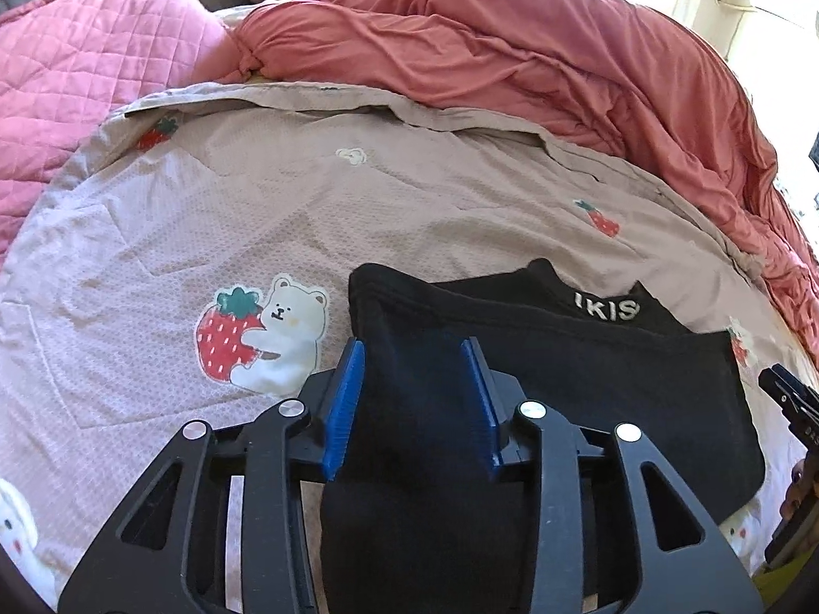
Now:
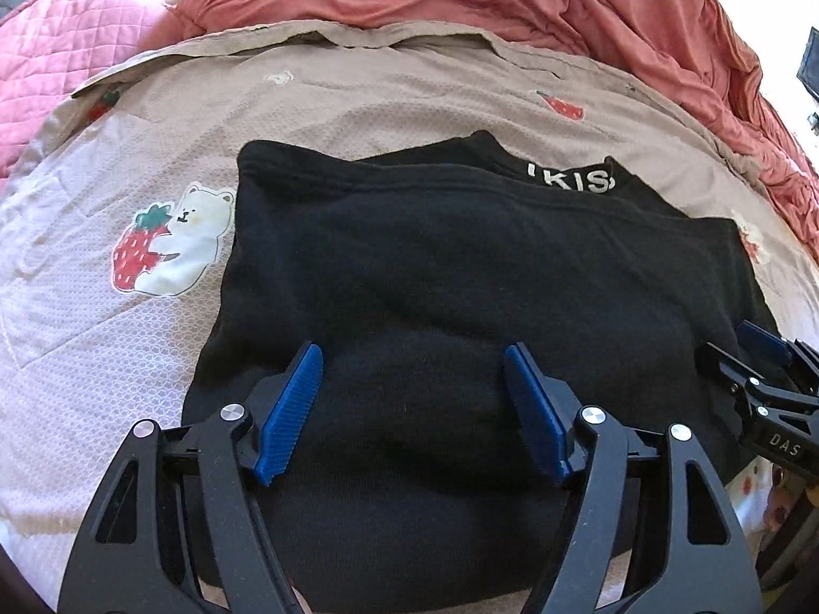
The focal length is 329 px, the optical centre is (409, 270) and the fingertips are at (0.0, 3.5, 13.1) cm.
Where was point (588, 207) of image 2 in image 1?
[618, 339]
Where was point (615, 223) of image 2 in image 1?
[636, 353]
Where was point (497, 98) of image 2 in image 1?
[552, 216]
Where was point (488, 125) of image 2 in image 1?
[546, 249]
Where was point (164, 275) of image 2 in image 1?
[267, 376]
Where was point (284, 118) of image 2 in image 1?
[366, 212]
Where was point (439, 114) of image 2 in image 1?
[509, 235]
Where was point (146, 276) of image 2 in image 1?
[244, 371]
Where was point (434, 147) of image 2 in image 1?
[508, 277]
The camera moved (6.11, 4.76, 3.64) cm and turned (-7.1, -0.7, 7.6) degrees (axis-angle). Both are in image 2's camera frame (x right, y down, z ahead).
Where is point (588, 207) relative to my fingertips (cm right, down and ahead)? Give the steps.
In image 1: (618, 339)
Lens distortion: too large to triangulate
Estimated depth ≈ 17.6 cm
Right of the camera ≈ 10.8 cm
Down from the camera ≈ -3.8 cm
From the fingertips = (right, down, depth) - fingertips = (10.8, -3.8, 17.6) - (0.0, 3.5, 13.1) = (10.8, -7.3, 4.5) cm
Between the fingers? no
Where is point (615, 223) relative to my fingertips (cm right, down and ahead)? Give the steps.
In image 1: (636, 353)
Lens distortion: too large to triangulate
Estimated depth ≈ 17.2 cm
Right of the camera ≈ 12.6 cm
Down from the camera ≈ -2.8 cm
From the fingertips = (right, down, depth) - fingertips = (12.6, -2.8, 17.2) - (0.0, 3.5, 13.1) = (12.6, -6.3, 4.1) cm
Between the fingers? no
